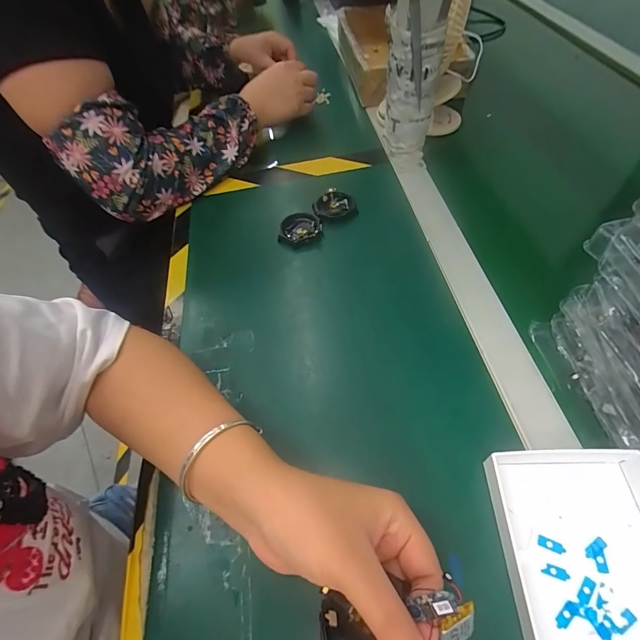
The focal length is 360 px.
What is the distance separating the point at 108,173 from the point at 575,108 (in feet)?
3.064

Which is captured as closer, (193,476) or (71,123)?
(193,476)

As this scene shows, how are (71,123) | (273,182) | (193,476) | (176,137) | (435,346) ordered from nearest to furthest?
(193,476) → (71,123) → (176,137) → (273,182) → (435,346)

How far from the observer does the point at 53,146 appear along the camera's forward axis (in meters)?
0.407

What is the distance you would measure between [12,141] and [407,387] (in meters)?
0.638

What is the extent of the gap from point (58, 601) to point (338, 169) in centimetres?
51.1

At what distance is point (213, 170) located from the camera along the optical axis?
49.1 cm

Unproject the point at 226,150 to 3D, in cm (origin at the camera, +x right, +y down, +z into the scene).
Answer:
(-12.8, -23.3, 49.6)

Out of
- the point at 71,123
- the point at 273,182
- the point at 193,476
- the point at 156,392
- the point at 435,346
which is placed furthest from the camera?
the point at 435,346

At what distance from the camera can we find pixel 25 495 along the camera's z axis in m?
0.206

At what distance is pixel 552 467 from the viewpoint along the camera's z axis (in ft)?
0.867

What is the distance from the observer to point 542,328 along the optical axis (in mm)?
343

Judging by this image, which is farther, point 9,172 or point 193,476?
point 9,172

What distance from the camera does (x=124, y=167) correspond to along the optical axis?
41.8cm

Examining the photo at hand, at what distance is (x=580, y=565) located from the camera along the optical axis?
0.234m

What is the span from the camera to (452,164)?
1.919 feet

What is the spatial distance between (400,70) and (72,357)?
430 mm

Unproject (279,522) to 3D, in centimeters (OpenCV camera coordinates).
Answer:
(-2.1, 10.7, 19.1)

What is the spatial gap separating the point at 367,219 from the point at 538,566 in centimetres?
38.5

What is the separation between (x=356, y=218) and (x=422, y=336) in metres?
0.217

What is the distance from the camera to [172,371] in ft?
0.913

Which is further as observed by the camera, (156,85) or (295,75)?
(156,85)

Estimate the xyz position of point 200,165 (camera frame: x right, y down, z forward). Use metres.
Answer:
(-0.158, -0.204, 0.475)
